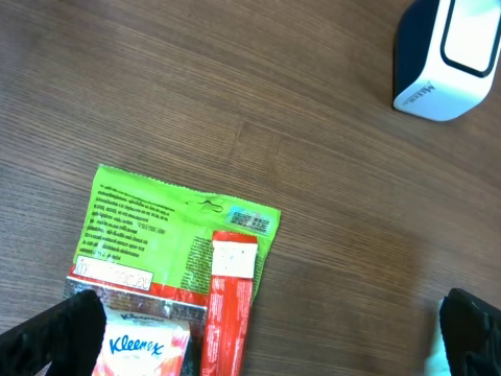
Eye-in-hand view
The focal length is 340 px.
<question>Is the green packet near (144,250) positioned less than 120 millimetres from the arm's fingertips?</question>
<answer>no</answer>
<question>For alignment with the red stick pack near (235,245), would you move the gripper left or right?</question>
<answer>Left, no doubt.</answer>
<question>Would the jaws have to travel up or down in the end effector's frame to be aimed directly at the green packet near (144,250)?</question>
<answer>Move down.</answer>
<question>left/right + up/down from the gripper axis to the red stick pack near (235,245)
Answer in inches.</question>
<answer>Go 1.1 inches left and 2.9 inches down.</answer>
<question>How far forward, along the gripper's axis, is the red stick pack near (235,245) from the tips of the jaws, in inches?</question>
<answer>Around 5.2 inches forward.</answer>
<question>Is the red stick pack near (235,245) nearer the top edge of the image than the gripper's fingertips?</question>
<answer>Yes.</answer>
